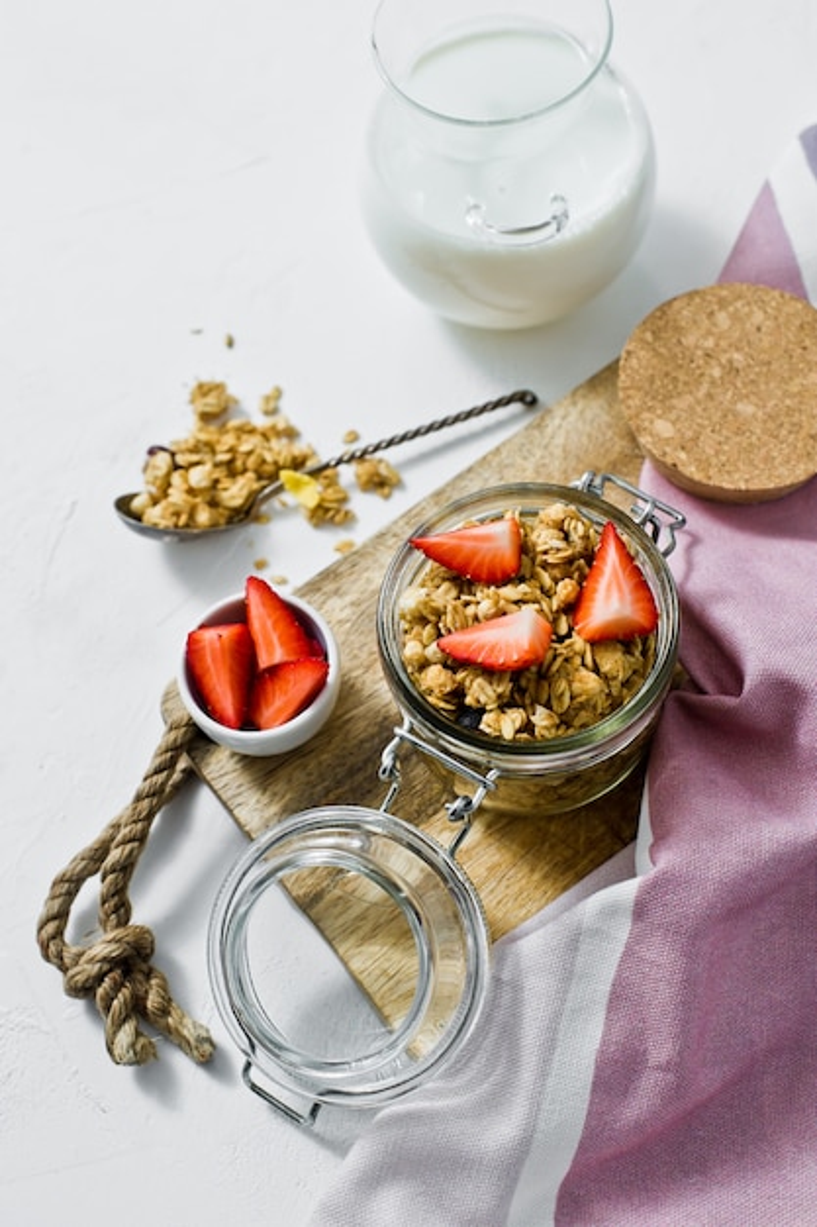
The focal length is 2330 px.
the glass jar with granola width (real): 3.8 inches
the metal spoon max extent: 5.7 inches
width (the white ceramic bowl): 2.0 inches
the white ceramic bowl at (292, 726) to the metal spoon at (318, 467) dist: 4.5 inches
